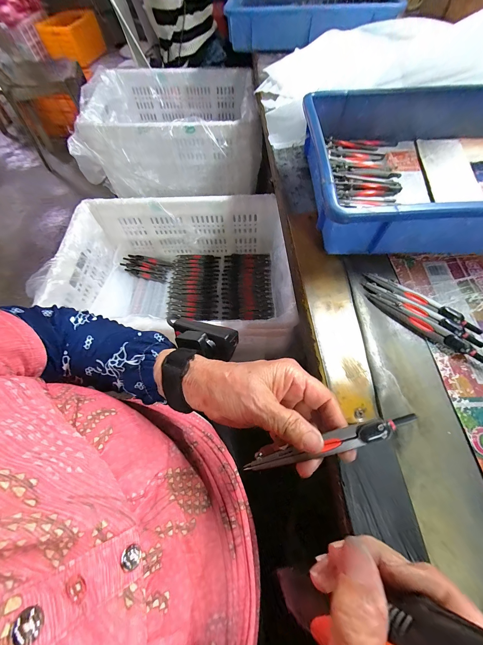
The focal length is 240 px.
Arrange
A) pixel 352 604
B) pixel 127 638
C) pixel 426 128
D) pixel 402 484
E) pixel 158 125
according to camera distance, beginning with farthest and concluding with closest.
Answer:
pixel 158 125 → pixel 426 128 → pixel 402 484 → pixel 127 638 → pixel 352 604

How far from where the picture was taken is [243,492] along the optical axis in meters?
0.310

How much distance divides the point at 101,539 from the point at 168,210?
599mm

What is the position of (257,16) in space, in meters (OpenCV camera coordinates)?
(0.040, -0.761, 0.609)

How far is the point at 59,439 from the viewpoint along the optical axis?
0.165 meters

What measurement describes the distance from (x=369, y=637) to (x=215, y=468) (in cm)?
20.4

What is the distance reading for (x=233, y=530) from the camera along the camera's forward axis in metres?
0.250

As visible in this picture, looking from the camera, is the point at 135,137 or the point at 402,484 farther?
the point at 135,137

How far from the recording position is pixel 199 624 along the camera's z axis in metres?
0.173

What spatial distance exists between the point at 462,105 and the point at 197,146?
601 mm

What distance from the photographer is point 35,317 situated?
0.814 ft

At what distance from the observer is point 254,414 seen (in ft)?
0.609

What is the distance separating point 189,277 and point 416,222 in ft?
1.764

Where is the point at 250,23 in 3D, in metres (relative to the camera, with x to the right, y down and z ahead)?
(0.022, -0.754, 0.616)

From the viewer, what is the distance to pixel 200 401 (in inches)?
8.66

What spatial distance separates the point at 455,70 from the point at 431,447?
513 millimetres

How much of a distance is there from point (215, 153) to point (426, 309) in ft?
2.341

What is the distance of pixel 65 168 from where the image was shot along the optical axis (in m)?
1.544

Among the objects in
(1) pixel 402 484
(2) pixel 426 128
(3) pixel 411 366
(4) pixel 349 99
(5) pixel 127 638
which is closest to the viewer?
(5) pixel 127 638

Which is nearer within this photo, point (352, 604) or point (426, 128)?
point (352, 604)

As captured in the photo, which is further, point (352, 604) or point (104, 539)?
point (104, 539)

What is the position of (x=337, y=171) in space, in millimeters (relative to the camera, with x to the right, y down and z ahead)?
(145, -229, 371)

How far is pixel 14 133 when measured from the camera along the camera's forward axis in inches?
70.17
